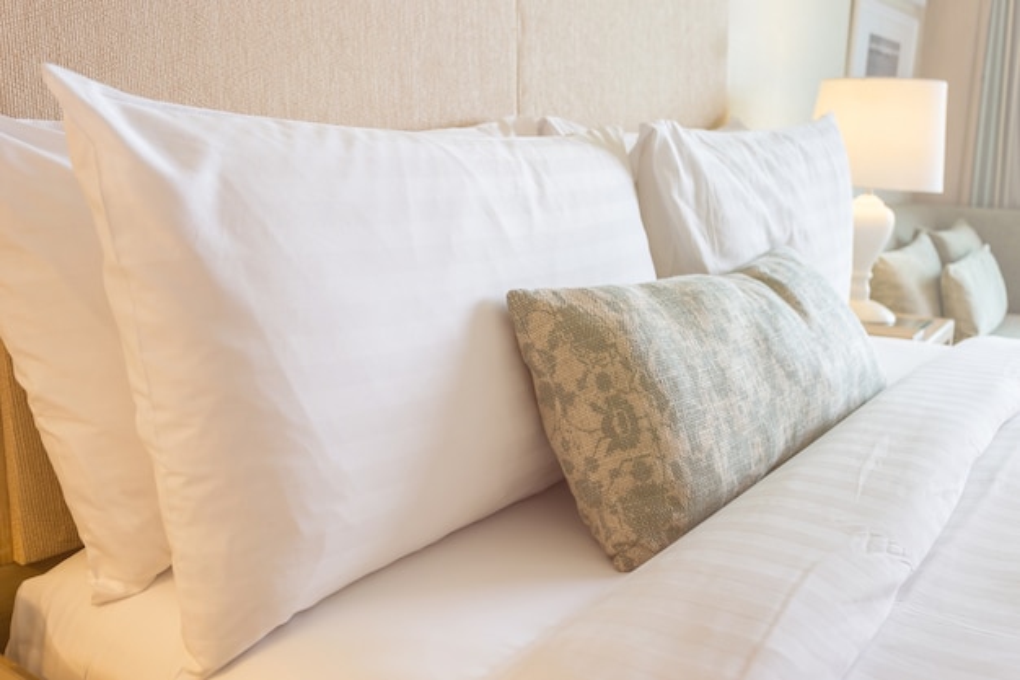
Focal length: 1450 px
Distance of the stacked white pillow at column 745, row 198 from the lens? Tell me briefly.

I'd estimate 2.51m.

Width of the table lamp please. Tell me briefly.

Around 0.32m, I'd say.

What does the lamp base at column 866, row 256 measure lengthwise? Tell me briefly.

I make the lamp base at column 866, row 256 about 0.30m.

